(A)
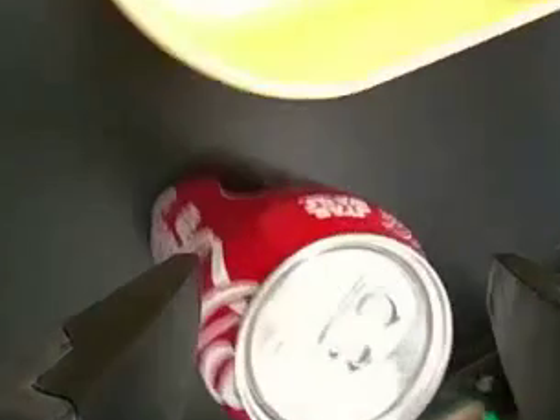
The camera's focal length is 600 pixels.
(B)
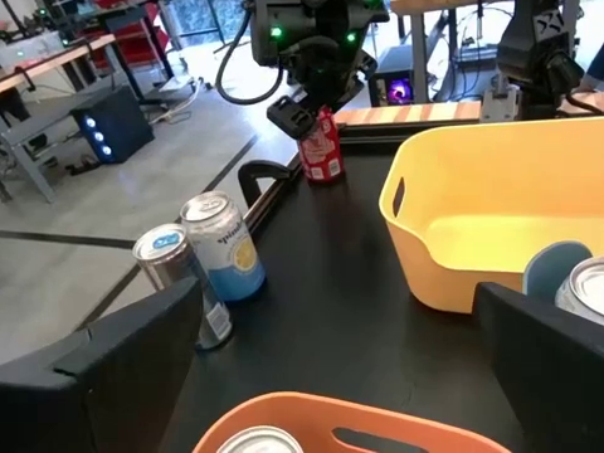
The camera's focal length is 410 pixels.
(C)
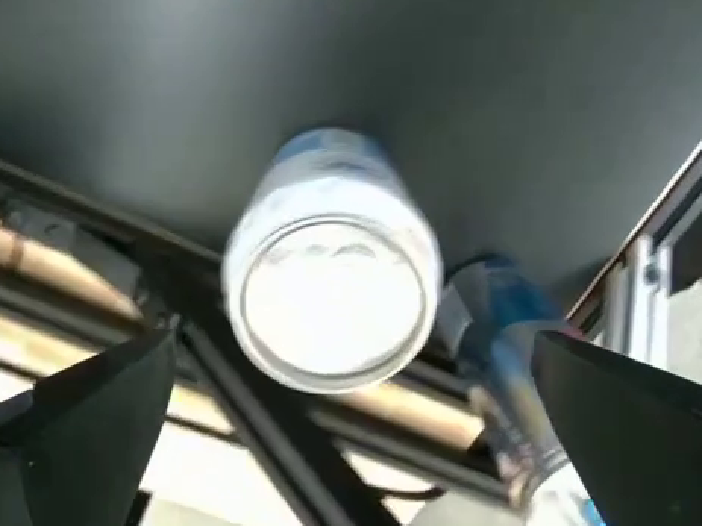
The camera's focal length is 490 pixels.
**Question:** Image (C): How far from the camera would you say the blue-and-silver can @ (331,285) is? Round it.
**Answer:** 15 cm

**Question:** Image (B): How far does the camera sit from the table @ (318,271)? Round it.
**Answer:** 50 cm

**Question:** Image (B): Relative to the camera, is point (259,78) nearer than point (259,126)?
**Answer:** no

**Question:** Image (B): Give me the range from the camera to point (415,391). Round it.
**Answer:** 35 cm

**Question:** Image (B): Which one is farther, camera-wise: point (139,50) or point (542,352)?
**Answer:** point (139,50)

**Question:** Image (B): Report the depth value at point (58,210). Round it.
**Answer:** 293 cm

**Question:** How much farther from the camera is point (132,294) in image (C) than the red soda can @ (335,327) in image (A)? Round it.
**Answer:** 6 cm

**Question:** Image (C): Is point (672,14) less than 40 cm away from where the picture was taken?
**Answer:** yes

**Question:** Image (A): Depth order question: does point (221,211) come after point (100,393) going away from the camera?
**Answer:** yes

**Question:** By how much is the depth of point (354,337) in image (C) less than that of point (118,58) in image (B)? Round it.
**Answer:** 341 cm

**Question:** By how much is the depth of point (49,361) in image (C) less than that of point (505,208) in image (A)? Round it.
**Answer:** 5 cm

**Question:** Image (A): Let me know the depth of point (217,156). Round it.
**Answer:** 25 cm

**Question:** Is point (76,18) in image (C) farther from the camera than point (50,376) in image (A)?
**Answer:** yes

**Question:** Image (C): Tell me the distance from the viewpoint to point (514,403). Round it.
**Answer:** 19 cm

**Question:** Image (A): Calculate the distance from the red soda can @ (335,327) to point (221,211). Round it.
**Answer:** 5 cm

